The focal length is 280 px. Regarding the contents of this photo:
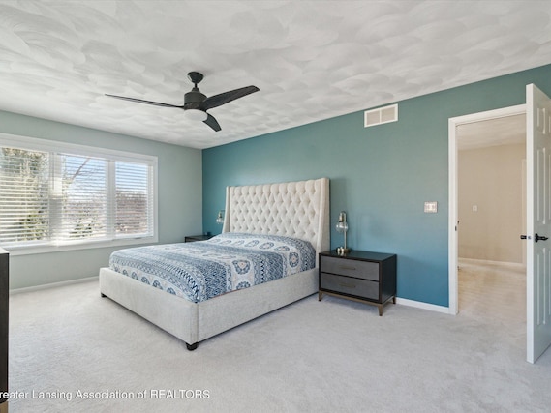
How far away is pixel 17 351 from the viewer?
7.80ft

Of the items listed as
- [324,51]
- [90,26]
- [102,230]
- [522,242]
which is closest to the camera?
[90,26]

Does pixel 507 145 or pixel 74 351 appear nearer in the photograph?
pixel 74 351

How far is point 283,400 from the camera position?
1.80m

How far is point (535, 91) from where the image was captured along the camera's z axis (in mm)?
2293

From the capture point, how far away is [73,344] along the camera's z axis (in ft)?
8.21

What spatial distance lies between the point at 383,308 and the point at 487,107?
257 cm

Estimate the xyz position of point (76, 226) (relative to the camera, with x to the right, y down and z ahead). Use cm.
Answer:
(-329, 34, 450)

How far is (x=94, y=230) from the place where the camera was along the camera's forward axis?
4.70 m

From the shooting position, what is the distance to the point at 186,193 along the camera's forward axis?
6.04 metres

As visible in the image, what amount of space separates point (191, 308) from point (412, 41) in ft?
9.75

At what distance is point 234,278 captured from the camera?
287 centimetres

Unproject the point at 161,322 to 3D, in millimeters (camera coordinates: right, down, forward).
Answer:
(-1130, 1147, 2700)

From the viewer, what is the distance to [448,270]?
10.7ft

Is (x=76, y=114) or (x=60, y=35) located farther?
(x=76, y=114)

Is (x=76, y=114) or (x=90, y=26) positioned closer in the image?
(x=90, y=26)

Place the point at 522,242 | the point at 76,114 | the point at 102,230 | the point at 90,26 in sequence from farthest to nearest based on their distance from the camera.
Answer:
1. the point at 522,242
2. the point at 102,230
3. the point at 76,114
4. the point at 90,26

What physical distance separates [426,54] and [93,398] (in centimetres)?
378

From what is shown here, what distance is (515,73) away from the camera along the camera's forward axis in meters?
2.93

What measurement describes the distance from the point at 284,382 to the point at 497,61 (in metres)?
3.43

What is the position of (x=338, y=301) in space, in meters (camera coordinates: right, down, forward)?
(0.84, 1.28, 3.73)

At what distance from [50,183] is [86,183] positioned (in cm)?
48

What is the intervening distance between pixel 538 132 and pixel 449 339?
1974 mm
